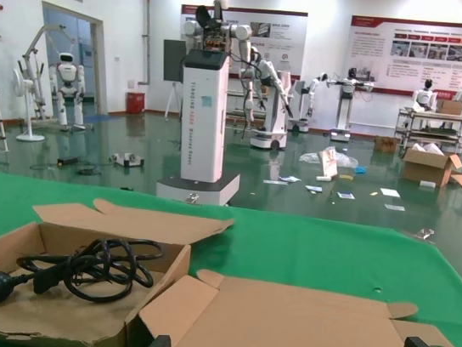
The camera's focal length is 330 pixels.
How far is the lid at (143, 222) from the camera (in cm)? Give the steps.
Actual size: about 31.2 cm
Edge pixels: (35, 205), (214, 234)
Size in pixels = sqrt((214 - 35)^2 + (234 - 205)^2) = 181 px
Depth = focal length * actual size / size in pixels = 330 * 31.2 / 181 = 56.9 cm
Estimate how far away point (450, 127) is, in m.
5.860
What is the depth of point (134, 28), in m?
6.486
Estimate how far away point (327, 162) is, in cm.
427.5
